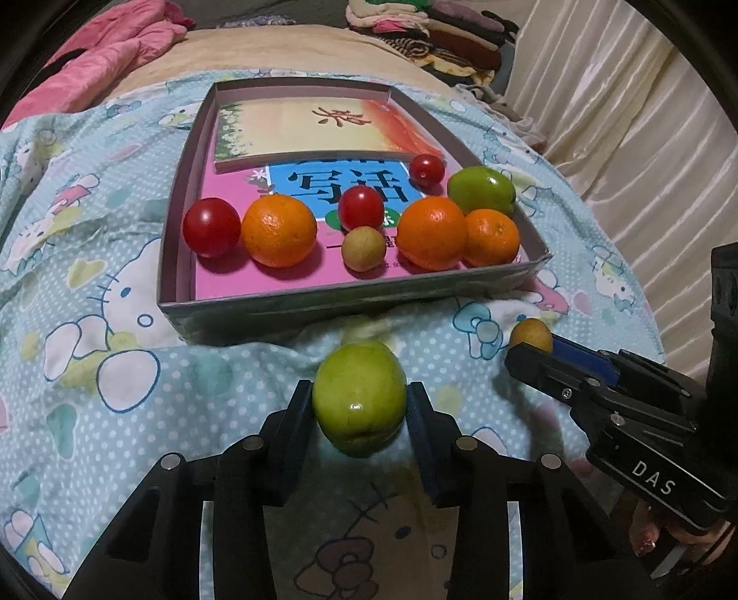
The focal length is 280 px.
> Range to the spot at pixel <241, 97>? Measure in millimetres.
224 millimetres
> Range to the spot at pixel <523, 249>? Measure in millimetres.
181 millimetres
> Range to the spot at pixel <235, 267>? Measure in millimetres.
134 millimetres
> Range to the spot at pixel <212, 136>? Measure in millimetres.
185 millimetres
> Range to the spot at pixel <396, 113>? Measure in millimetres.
270 millimetres
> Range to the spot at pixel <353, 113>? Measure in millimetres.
240 millimetres
